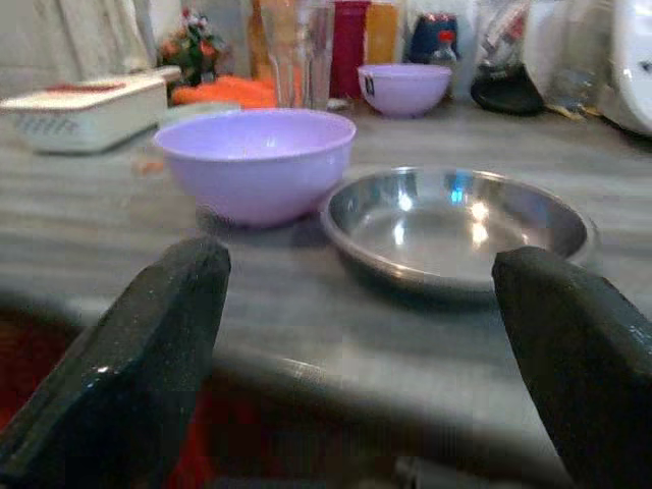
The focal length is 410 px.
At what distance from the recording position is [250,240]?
258 millimetres

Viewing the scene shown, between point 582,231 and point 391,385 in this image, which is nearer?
point 391,385

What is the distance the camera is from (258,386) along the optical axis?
17.7 centimetres

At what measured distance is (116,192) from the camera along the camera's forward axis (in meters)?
0.348

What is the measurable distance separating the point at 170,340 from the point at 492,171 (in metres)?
0.357

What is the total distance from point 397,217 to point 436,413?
144 mm

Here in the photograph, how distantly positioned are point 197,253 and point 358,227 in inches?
6.88

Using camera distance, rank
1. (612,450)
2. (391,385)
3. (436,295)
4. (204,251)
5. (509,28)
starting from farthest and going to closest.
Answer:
(509,28)
(436,295)
(391,385)
(204,251)
(612,450)

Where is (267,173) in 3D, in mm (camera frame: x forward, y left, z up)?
(245, 34, 39)

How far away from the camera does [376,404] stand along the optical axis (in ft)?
0.511

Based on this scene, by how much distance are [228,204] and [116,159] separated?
9.36 inches

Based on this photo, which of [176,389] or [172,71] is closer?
[176,389]

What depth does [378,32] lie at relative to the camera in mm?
654

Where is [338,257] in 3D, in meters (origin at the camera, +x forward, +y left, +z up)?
(0.237, -0.007, -0.010)

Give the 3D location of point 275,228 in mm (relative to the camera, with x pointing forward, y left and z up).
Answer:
(269, 33, 7)

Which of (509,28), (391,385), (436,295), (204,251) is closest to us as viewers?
(204,251)

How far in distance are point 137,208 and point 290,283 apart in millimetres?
164

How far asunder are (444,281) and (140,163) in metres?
0.345

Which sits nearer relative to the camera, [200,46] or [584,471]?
[584,471]

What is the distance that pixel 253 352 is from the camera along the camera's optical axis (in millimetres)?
175

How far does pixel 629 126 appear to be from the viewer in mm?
477

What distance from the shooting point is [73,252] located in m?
0.253

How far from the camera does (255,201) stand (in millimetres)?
260
